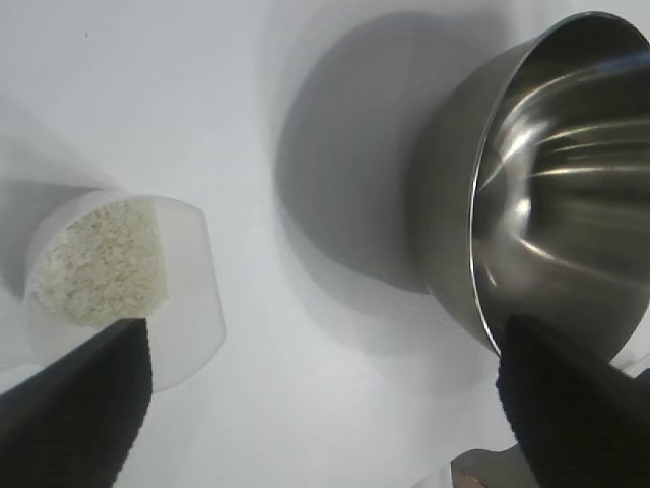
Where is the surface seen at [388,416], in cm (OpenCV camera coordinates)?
(4.1, 13.4, 38.1)

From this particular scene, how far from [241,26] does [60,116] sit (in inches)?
3.99

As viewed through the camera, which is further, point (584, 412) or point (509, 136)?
point (509, 136)

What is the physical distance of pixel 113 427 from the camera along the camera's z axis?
105 millimetres

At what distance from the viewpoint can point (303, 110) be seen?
30.5cm

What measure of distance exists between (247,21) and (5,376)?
20.9 centimetres

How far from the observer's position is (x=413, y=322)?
1.250 feet

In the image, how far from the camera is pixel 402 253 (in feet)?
1.19

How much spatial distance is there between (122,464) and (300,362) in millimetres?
225

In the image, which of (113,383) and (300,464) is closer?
(113,383)

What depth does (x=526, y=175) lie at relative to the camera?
0.38 metres

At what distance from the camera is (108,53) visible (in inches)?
9.62

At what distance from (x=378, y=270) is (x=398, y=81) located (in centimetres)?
12.4

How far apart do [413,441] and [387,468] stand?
0.03m

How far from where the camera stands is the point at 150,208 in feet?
0.80

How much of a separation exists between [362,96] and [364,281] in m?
0.12

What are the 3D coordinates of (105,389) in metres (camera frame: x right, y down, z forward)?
(-0.044, 0.031, 0.102)

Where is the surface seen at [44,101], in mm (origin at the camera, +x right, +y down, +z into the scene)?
(-127, -57, 233)

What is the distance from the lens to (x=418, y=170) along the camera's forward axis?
35.6cm

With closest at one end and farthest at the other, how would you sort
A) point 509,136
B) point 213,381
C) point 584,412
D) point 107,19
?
point 584,412 → point 107,19 → point 213,381 → point 509,136

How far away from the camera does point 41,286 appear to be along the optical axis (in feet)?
0.75

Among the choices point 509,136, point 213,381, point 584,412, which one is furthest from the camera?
point 509,136

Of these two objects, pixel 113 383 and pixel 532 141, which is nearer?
pixel 113 383
